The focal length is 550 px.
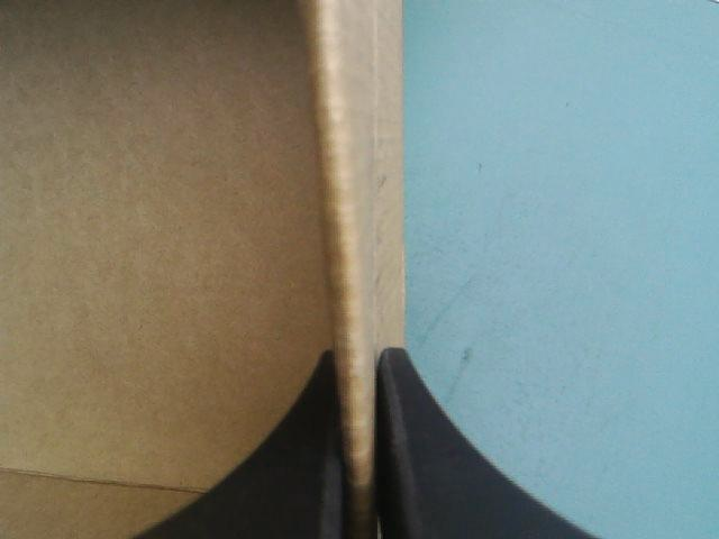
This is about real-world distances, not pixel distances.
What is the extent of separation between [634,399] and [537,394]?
2.53 inches

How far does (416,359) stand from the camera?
392 mm

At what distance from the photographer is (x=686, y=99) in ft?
1.447

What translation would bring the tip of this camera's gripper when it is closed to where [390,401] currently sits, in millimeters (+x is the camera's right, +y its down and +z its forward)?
(4, -5, -27)

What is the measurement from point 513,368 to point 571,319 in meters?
0.055

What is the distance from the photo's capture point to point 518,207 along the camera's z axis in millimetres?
420

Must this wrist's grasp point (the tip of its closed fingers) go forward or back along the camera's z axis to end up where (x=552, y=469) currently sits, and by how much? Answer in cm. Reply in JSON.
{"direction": "forward", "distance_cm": 24.6}

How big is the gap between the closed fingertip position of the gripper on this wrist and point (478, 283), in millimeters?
296

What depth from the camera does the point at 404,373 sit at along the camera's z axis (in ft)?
0.345

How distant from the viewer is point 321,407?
0.092 metres

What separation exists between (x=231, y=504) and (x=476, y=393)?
341 millimetres

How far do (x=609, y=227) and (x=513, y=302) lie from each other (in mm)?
93

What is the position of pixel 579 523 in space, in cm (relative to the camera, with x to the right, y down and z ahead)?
(14.2, 18.0, 35.9)

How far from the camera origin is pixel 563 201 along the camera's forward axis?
0.420m

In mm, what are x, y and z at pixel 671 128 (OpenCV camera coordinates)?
(243, -89, 434)

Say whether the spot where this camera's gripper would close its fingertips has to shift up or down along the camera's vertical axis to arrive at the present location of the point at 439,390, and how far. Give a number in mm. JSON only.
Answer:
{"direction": "down", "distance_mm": 70}

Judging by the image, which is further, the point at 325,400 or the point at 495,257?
the point at 495,257

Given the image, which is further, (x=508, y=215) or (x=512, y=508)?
(x=508, y=215)

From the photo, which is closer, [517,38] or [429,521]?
[429,521]

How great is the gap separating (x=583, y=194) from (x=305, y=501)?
0.403 m

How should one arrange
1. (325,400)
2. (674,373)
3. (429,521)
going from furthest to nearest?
(674,373) → (325,400) → (429,521)

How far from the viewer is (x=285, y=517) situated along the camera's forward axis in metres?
0.062

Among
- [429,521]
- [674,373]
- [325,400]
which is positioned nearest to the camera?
[429,521]

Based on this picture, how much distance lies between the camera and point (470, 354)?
39.1cm

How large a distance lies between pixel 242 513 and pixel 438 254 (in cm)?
35.7

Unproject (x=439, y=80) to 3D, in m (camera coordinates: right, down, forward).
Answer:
(0.067, -0.133, 0.453)

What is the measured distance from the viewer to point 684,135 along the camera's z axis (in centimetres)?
43.2
